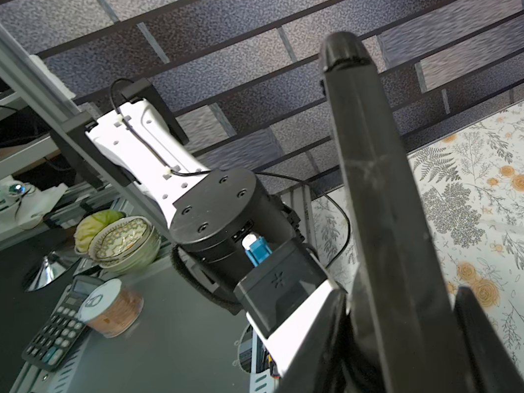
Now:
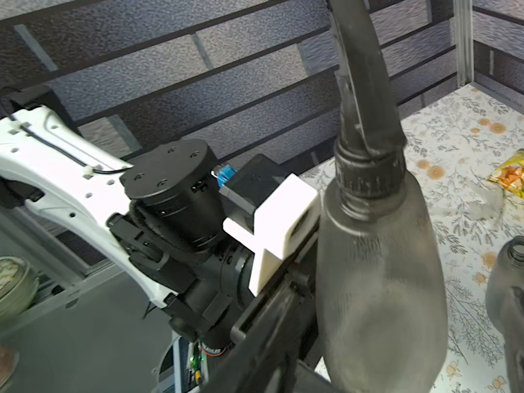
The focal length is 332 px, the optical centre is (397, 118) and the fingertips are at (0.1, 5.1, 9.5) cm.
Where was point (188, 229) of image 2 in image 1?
[231, 271]
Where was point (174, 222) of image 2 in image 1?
[216, 267]
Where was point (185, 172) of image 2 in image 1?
[229, 217]
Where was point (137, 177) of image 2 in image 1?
[185, 210]
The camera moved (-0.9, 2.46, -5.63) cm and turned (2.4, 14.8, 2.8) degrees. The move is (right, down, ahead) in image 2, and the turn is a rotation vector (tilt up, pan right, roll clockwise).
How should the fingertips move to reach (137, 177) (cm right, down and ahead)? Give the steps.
Same point in image 1: (185, 210)
Lens distortion: small
With the camera's turn undone = (185, 210) rotated by (-2.4, -14.8, -2.8) degrees = (38, 265)
Shift in x = 38 − 137 = -99 px
Pixels from centre = 38 − 397 = -359 px
Depth = (focal length × move right − pixels from centre × move ahead) / shift = (332 × (-0.9) − (-359) × (-5.63)) / (-99) = (-298.8 − 2021.17) / (-99) = -2319.97 / (-99) = 23.4 cm
Right of the camera ≈ -18.4 cm
Down from the camera ≈ 3.9 cm
Offset = (right, down, depth) − fingertips = (-18.4, 3.9, 23.4) − (0.1, 5.1, 9.5) = (-18.5, -1.2, 13.9) cm
Between the fingers? no
